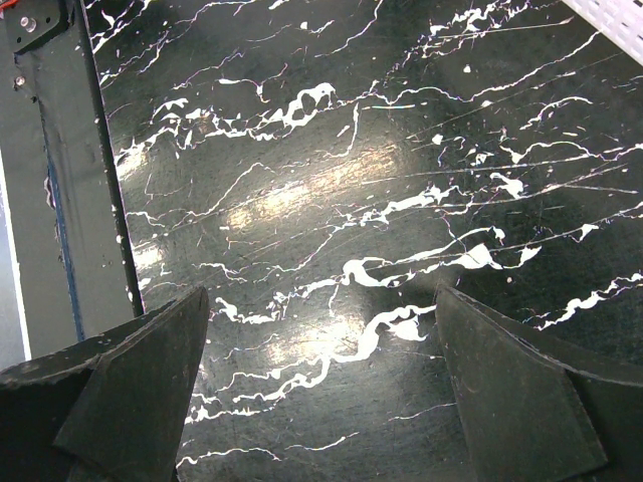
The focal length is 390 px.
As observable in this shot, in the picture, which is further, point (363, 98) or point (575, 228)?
point (363, 98)

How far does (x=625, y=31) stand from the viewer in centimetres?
22.4

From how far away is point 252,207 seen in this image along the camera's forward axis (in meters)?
0.294

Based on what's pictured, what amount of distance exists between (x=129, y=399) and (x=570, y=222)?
0.779 feet

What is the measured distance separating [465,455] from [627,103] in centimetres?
22.6

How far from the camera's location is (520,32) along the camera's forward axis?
24.4cm

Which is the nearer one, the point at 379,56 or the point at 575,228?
the point at 575,228

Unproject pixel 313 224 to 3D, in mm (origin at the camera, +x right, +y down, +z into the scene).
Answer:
(-8, -15, 277)

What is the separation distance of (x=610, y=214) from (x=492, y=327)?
0.571 feet

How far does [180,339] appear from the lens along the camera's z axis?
12.0 centimetres

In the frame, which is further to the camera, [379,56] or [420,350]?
[379,56]

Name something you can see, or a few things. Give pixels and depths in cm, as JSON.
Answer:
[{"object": "metal rail", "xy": [60, 171], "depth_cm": 35.8}]

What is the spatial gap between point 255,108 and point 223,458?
262 millimetres

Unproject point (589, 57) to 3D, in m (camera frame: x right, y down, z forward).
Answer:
(0.157, -0.111, 0.231)

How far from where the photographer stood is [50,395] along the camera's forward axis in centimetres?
6.4

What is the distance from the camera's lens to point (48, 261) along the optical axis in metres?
0.352

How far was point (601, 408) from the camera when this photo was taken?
6.0cm

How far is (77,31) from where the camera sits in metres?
0.369
